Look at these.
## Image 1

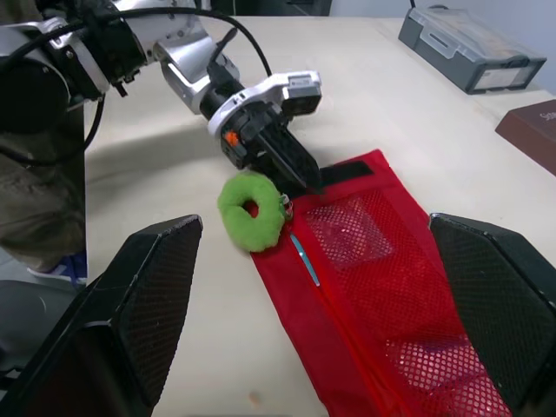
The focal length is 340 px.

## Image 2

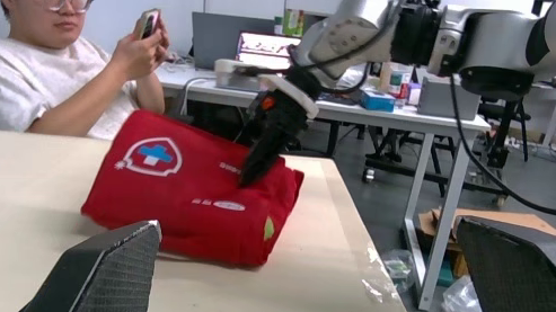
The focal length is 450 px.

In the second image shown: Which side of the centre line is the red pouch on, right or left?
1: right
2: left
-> 2
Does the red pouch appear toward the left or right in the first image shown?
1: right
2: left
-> 1
